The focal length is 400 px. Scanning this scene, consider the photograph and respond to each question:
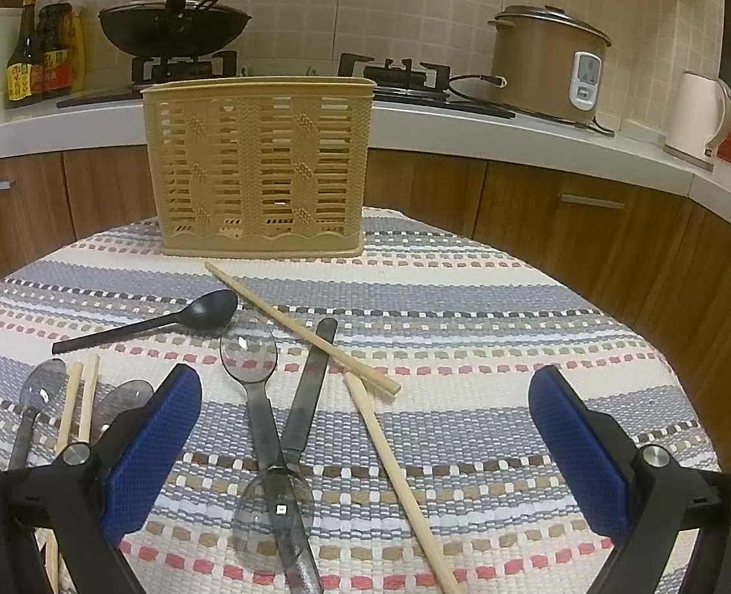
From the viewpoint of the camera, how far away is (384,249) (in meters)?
0.352

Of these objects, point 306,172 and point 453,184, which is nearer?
point 306,172

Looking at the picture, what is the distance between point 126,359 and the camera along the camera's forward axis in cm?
21.2

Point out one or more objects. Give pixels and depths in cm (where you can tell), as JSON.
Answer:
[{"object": "pink kettle", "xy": [701, 120]}, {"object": "tan slotted utensil basket", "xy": [257, 163], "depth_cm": 28.5}, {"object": "long chopstick", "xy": [421, 521], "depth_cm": 14.7}, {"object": "striped mat", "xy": [499, 306], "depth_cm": 28.6}, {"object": "brown rice cooker", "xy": [551, 64], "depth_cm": 66.4}, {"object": "black spoon", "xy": [154, 324], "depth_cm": 23.0}]

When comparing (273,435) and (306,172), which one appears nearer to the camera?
(273,435)

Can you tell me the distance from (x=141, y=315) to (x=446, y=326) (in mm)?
211

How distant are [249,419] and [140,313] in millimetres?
128

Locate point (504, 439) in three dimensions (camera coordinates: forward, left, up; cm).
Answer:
(18.7, -7.0, -7.4)

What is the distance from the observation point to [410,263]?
1.089 feet

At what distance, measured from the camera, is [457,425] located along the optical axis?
0.637 feet

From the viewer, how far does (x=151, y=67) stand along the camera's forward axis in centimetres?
62.4

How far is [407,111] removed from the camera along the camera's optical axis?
48.6 cm

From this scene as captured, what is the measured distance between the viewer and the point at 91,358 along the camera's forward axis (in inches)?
7.39

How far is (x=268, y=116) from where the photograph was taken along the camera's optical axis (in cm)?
26.6

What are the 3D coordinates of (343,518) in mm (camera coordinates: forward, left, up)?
(151, 9, -94)

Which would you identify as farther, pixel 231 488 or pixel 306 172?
pixel 306 172

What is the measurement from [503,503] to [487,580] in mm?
39

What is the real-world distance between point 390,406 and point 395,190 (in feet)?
1.362
